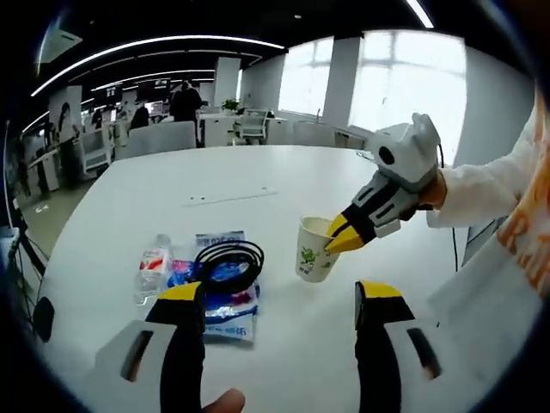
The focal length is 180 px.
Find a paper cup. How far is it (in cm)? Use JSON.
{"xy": [314, 261], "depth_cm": 23.5}
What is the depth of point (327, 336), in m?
0.207
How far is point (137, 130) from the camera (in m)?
0.748
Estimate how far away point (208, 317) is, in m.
0.195
